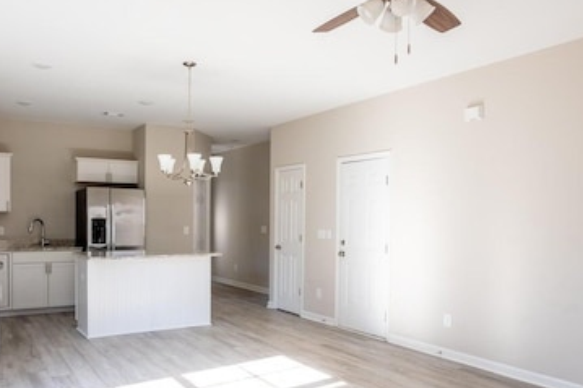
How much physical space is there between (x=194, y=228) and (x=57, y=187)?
2.13 metres

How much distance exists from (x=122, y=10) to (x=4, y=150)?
474 cm

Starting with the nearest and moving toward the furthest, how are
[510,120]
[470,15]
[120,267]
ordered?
1. [470,15]
2. [510,120]
3. [120,267]

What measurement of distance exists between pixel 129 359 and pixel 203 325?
156cm

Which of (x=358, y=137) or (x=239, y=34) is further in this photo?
(x=358, y=137)

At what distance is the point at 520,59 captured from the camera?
458 centimetres

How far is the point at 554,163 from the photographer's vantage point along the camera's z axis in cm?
429

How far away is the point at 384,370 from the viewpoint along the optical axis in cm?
450

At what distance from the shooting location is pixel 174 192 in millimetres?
7823

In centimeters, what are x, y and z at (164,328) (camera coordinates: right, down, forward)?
(-148, 158, 581)

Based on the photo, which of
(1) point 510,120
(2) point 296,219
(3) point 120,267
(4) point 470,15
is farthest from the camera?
(2) point 296,219

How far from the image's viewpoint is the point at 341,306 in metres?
6.32

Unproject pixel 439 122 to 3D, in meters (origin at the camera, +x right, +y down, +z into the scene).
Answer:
(1.45, -0.69, 5.26)

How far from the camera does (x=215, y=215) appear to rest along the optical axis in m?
10.9

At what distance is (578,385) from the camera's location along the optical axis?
399cm

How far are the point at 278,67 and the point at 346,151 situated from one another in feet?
6.00

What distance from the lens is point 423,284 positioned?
5.29 m

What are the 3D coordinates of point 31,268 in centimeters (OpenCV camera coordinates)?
(-352, 101, 669)

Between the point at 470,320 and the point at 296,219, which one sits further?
the point at 296,219

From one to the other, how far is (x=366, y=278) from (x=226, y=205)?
16.6ft

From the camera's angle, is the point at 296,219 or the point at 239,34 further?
the point at 296,219

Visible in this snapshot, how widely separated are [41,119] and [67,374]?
442 centimetres

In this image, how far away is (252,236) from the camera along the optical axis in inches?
375
